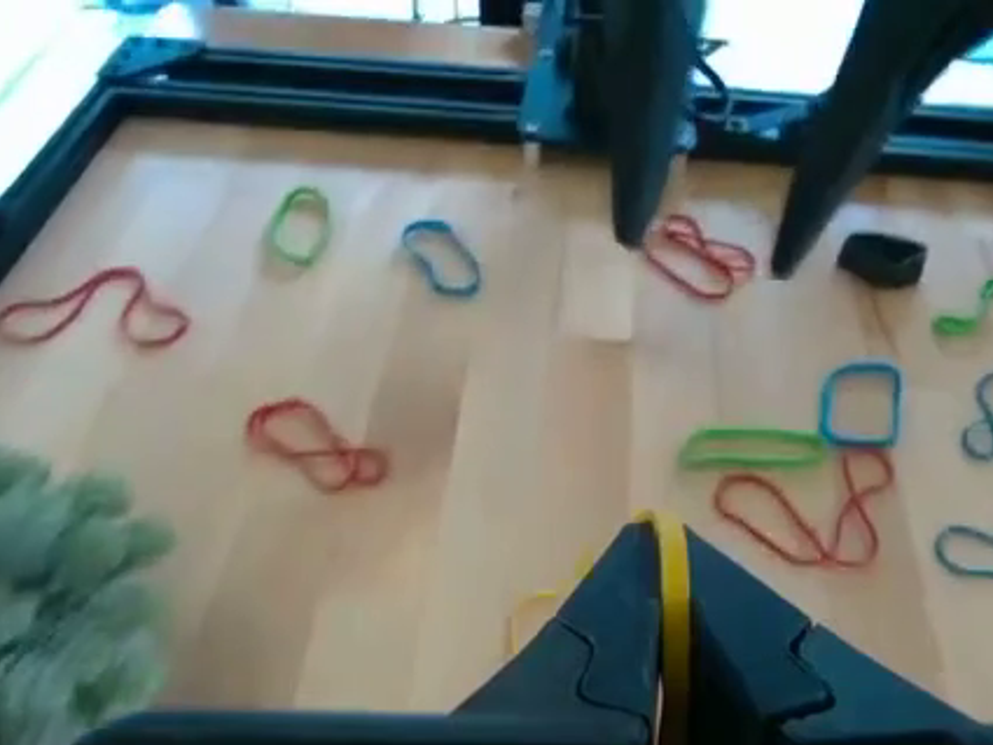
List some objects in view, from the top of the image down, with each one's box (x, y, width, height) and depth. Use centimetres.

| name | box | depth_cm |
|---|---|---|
| black plastic part | [98, 37, 105, 42] | 57.4 |
| red rubber band | [245, 397, 145, 96] | 38.6 |
| green rubber band | [678, 427, 151, 42] | 40.6 |
| red rubber band | [713, 448, 182, 122] | 38.6 |

